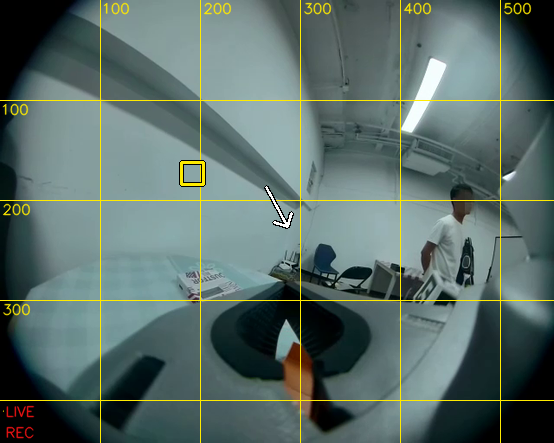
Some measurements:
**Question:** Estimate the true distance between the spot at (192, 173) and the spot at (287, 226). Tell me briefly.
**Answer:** ~1.66 metres

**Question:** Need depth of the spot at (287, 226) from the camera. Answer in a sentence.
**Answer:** I'd estimate 2.13 metres.

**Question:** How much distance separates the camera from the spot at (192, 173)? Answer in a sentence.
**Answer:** The spot at (192, 173) sits about 0.63 metres away.

